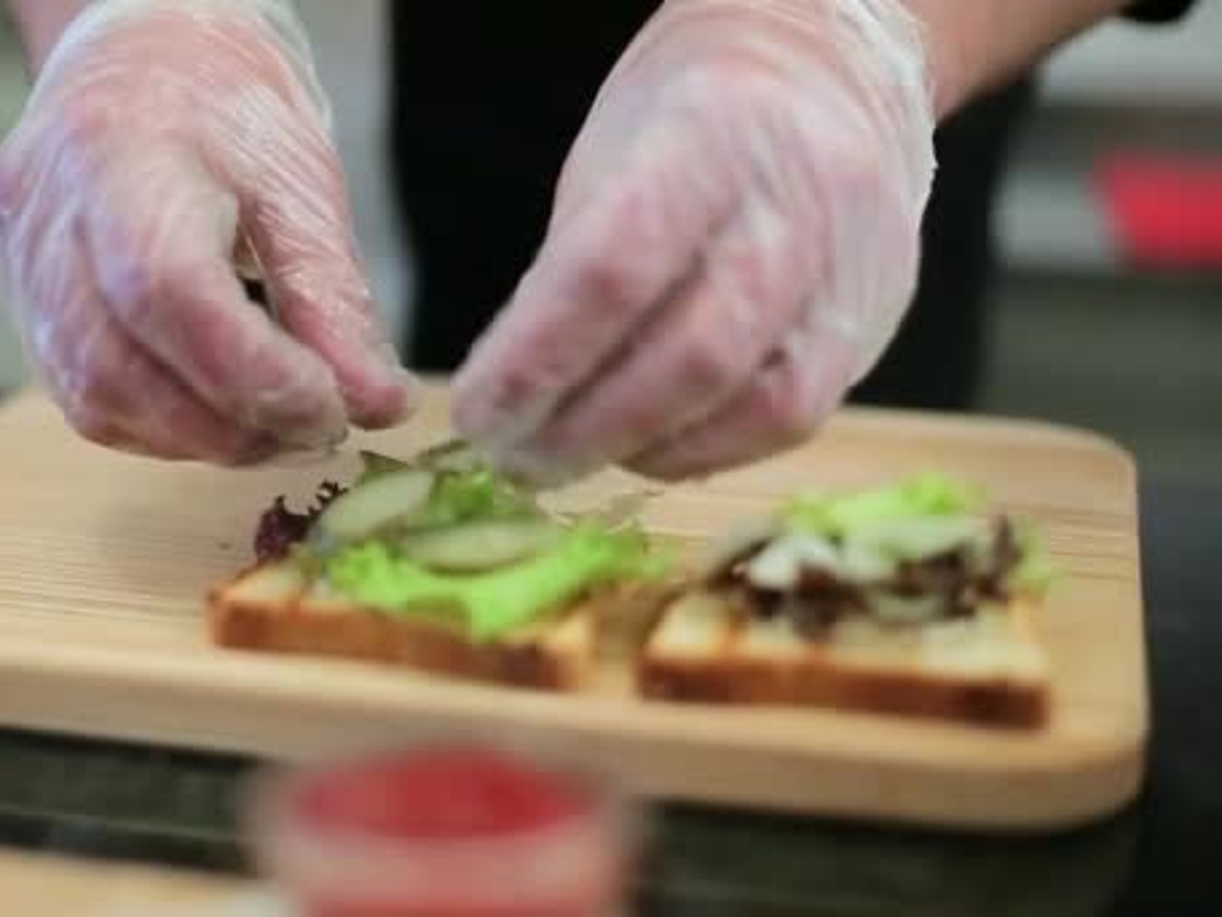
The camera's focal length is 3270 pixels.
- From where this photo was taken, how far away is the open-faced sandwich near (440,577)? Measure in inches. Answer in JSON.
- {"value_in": 33.2}
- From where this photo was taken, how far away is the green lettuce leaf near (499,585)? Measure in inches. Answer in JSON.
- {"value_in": 32.8}
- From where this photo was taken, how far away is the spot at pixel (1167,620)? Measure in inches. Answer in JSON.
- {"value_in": 36.5}
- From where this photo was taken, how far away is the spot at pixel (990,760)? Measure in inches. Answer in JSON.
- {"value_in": 30.6}
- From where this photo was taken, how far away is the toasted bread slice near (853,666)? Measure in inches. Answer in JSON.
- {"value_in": 31.5}
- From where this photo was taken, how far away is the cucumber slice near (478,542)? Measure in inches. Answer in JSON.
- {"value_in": 33.3}
